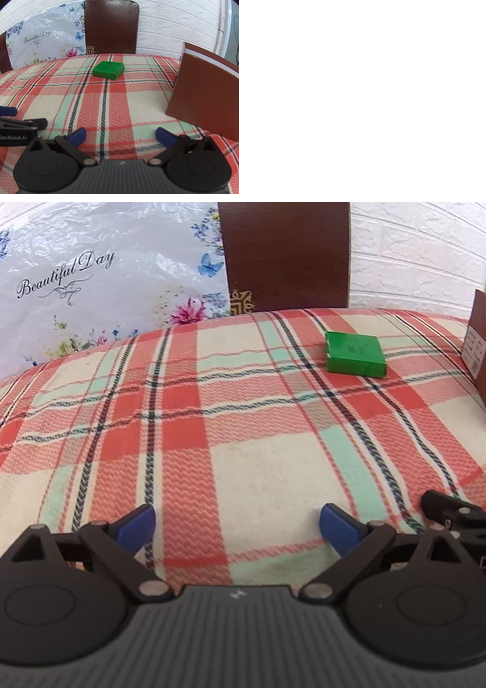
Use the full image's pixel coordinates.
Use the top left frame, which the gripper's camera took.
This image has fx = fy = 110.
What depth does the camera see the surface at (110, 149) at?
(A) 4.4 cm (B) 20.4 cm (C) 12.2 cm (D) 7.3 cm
(C)
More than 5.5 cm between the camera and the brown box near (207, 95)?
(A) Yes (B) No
(A)
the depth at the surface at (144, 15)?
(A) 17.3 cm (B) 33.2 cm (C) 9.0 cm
(B)
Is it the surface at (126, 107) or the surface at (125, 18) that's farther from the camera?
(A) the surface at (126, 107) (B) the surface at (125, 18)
(B)
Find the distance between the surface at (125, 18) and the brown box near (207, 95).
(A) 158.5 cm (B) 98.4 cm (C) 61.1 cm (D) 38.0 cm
(D)
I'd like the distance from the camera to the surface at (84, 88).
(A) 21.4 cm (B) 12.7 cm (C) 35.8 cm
(A)
